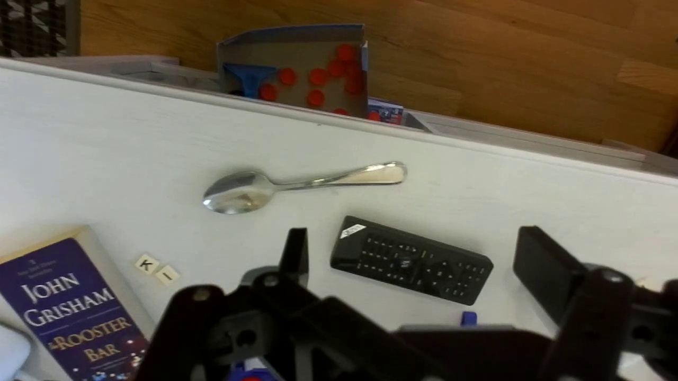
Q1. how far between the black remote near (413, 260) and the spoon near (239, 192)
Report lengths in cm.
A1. About 18.3 cm.

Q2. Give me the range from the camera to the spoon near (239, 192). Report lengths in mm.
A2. About 363 mm.

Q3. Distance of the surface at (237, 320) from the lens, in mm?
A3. About 112 mm.

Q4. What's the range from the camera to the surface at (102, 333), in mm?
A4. About 407 mm.

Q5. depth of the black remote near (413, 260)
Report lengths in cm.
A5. About 39.0 cm.

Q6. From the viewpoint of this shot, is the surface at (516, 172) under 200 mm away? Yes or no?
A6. No.

